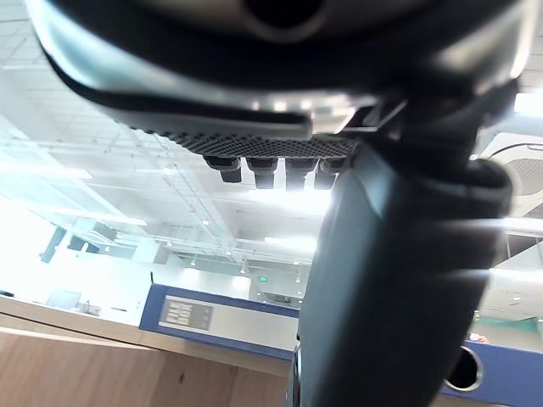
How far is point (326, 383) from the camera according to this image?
52mm

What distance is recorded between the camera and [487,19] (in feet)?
0.112

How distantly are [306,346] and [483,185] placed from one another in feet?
0.177

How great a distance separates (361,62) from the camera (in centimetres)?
4.0

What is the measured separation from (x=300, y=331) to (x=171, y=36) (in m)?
0.077

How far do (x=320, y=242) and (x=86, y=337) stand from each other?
13.12 inches

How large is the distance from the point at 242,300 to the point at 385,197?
0.622 ft

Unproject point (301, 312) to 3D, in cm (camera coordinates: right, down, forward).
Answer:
(0.6, 2.9, 7.6)

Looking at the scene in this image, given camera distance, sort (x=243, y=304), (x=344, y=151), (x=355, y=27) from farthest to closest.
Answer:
(x=243, y=304) → (x=344, y=151) → (x=355, y=27)

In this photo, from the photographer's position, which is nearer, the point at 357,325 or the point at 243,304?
the point at 357,325

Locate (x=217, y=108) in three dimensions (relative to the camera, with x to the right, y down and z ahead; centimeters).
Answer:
(-1.3, -2.1, 4.9)

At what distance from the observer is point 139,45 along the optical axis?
0.039m

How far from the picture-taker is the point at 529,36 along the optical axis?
3.6 centimetres

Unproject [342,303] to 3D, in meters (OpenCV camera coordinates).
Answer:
(0.012, 0.017, 0.049)

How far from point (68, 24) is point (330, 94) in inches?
1.64

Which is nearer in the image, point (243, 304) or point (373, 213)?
point (373, 213)

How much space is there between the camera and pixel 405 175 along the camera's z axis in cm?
4.0

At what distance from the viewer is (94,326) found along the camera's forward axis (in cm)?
28.1

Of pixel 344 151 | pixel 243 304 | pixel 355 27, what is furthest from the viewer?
pixel 243 304

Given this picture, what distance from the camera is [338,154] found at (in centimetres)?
7.0

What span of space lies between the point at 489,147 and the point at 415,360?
2443mm

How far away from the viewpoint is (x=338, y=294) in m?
0.051
